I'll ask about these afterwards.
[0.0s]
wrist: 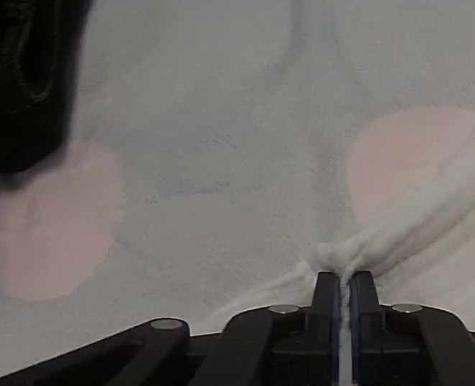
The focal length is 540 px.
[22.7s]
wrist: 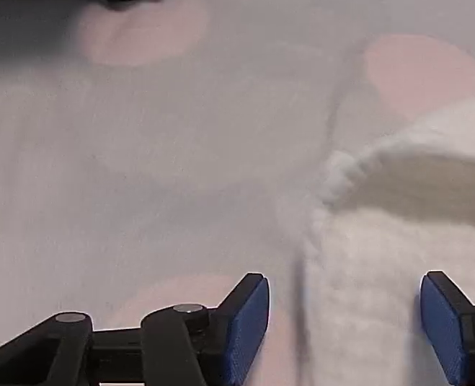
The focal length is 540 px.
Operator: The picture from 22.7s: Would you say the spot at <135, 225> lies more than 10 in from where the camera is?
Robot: no
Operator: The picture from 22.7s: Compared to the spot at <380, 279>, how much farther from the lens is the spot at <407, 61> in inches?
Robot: about 3.6 in
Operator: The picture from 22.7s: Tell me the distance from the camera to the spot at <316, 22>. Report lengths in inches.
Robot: about 10.4 in
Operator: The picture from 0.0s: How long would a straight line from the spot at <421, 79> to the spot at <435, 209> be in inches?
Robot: about 2.4 in
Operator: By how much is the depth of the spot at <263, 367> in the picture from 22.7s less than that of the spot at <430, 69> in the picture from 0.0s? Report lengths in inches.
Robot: 1.7 in
